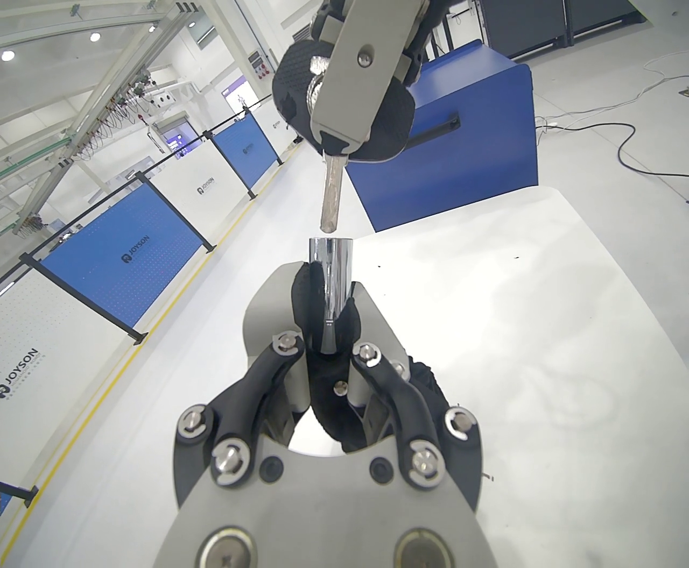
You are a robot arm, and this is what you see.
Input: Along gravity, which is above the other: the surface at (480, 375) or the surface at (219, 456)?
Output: surface at (219, 456)
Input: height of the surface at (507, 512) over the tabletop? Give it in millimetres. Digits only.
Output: 0
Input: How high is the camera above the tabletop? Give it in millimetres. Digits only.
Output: 348
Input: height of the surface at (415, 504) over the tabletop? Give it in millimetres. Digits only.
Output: 276
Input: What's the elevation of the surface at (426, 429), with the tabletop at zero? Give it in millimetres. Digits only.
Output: 274
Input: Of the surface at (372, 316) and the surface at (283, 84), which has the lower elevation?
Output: surface at (372, 316)
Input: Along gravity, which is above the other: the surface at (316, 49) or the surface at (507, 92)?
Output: surface at (316, 49)
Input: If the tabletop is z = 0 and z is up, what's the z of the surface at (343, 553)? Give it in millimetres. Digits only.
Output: 284
